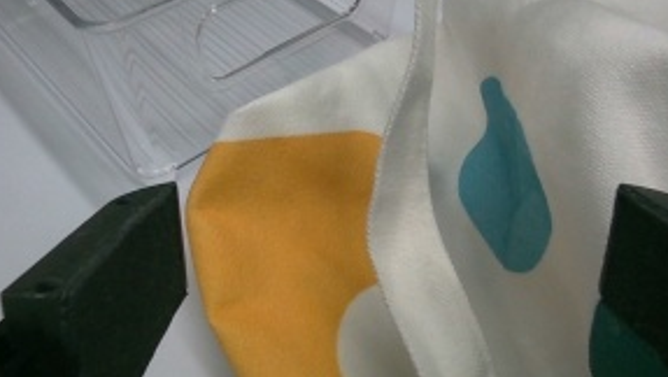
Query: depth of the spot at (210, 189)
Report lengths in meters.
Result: 0.171m
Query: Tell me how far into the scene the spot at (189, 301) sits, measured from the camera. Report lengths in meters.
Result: 0.179m
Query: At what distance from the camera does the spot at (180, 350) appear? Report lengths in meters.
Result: 0.169m
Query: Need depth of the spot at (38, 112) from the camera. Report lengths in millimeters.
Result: 228mm
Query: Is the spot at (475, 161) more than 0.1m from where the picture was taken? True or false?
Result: True
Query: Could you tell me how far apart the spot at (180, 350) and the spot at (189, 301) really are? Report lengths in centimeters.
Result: 1.7cm
